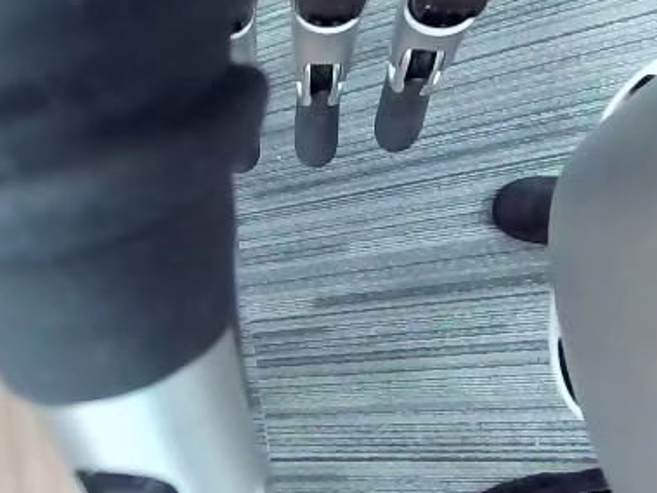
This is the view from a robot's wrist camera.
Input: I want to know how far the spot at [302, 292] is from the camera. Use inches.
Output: approximately 24.9 inches
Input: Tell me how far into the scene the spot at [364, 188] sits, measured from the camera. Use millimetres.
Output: approximately 613 millimetres
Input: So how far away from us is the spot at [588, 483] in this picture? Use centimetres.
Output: approximately 56.5 centimetres
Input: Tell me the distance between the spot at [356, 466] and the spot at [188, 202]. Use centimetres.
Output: approximately 63.7 centimetres
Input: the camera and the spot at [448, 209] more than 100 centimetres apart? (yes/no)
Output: no
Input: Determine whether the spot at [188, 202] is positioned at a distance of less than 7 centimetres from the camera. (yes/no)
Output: yes
